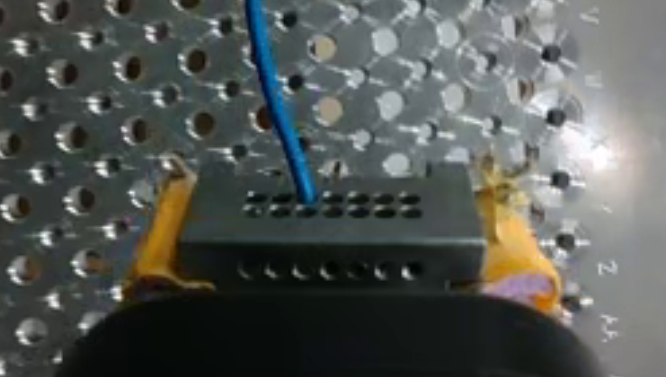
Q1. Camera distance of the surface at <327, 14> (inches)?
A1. 9.8

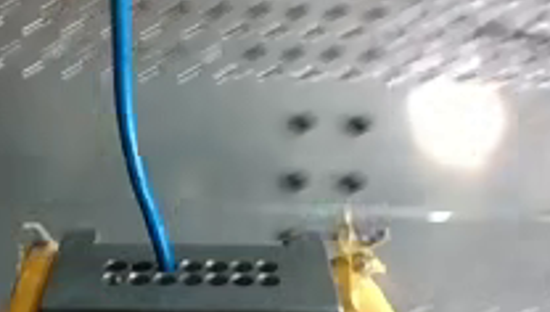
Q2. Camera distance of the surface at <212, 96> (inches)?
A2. 16.3

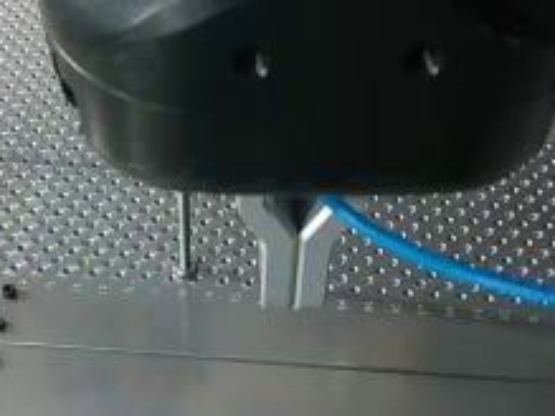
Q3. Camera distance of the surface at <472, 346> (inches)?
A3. 21.9

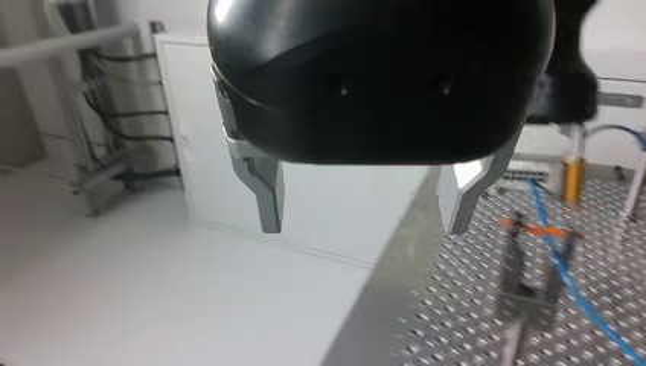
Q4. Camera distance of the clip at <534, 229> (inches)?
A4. 9.4

